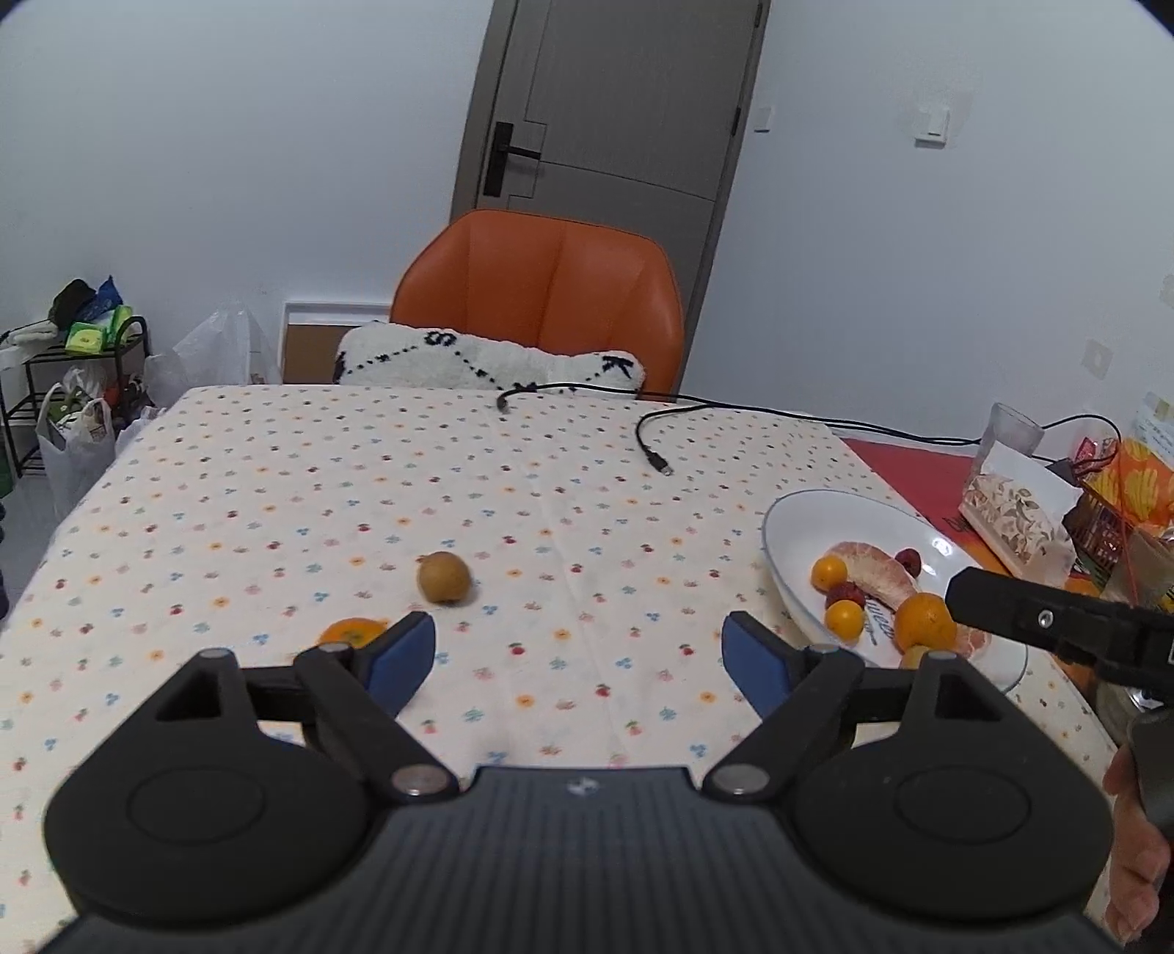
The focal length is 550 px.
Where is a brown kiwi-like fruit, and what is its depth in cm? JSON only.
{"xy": [444, 577], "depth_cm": 26.5}
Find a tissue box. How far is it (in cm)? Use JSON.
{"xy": [1015, 505], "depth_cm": 43.1}
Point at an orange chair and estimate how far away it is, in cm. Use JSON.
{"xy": [539, 287], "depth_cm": 88.4}
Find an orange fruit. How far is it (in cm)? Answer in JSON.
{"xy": [352, 630], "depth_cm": 20.2}
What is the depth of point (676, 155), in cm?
151.6
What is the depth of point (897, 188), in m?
0.963
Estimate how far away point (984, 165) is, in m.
0.722
